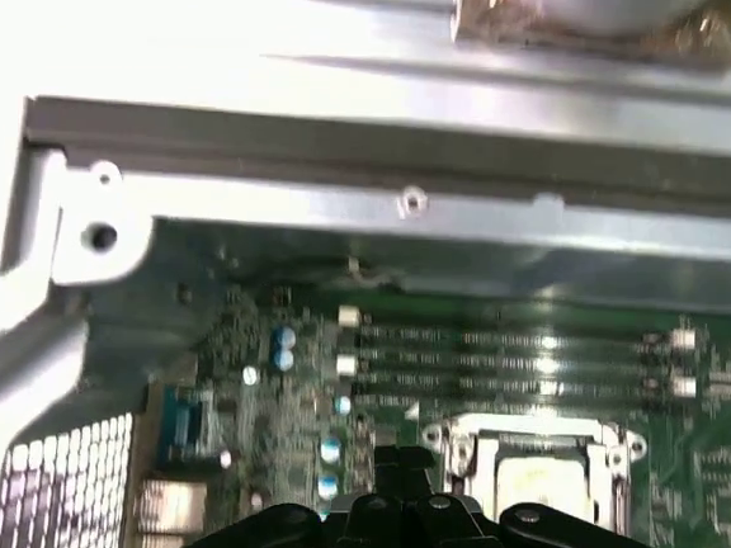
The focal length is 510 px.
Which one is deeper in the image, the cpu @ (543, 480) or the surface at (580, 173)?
The cpu @ (543, 480).
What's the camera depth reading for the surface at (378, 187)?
About 3.3 inches.
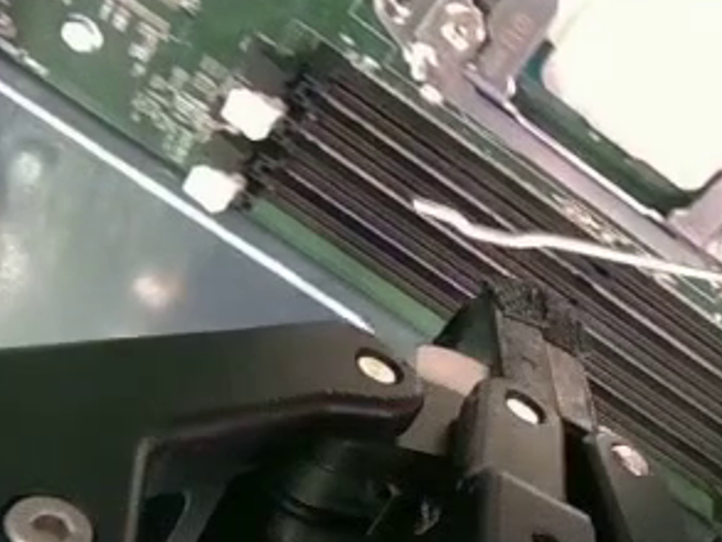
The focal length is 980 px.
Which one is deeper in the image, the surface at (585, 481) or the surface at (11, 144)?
The surface at (11, 144).
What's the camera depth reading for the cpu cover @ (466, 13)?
About 7.3 inches.
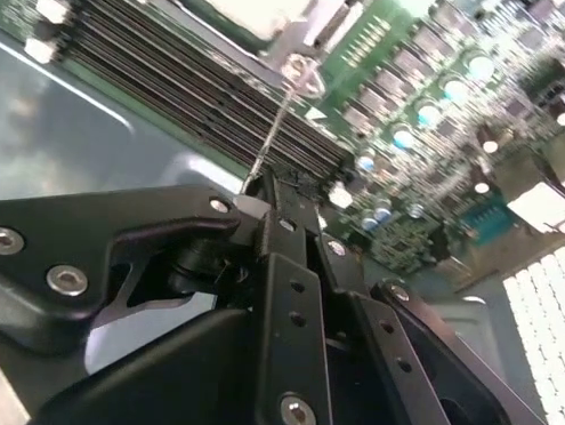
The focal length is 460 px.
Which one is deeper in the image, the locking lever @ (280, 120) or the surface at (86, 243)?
The locking lever @ (280, 120).
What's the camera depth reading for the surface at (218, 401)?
About 2.6 inches.
